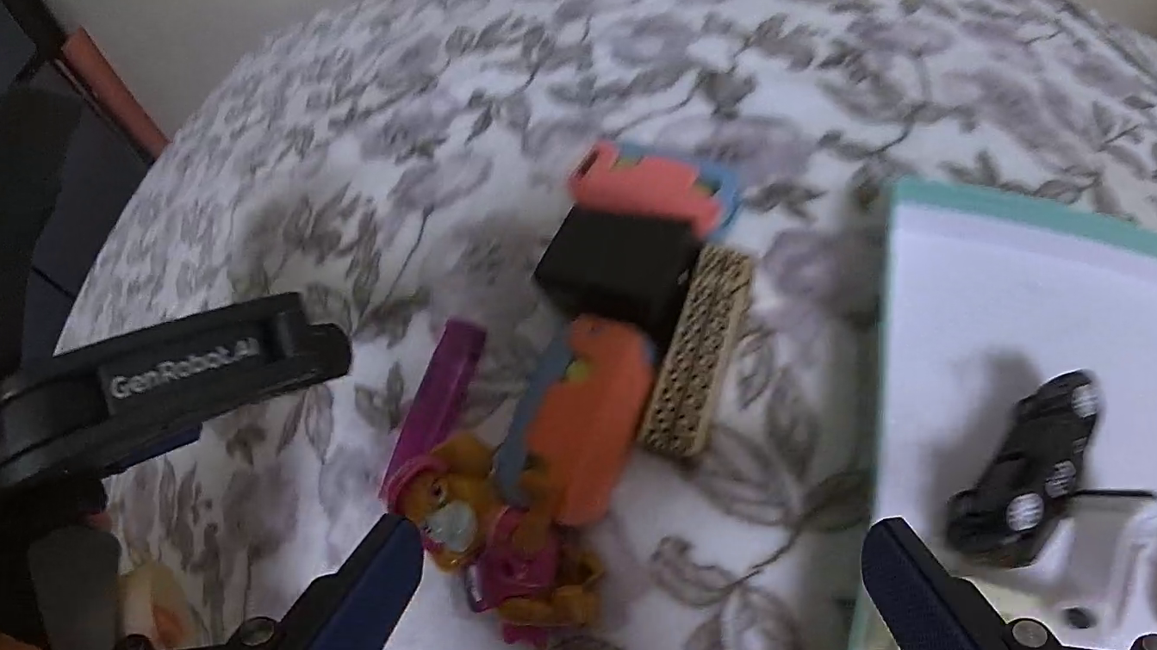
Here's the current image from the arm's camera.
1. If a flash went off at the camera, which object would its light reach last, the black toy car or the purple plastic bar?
the purple plastic bar
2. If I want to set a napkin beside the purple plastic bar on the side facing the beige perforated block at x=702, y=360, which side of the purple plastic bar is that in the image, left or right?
right
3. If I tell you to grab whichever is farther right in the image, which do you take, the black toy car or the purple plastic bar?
the black toy car
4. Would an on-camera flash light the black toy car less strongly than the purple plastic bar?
no
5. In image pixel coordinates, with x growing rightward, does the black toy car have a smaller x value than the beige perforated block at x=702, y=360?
no
